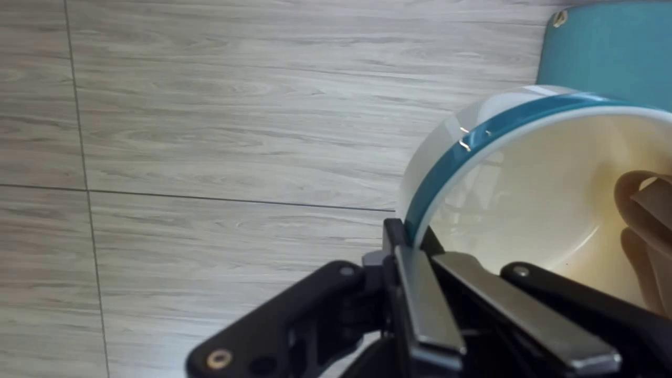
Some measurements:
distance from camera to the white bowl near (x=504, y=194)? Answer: The white bowl near (x=504, y=194) sits 7.4 inches from the camera.
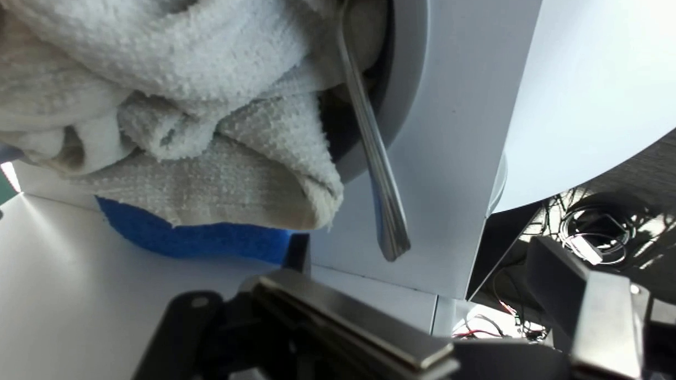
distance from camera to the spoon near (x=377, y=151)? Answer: The spoon near (x=377, y=151) sits 6.2 inches from the camera.
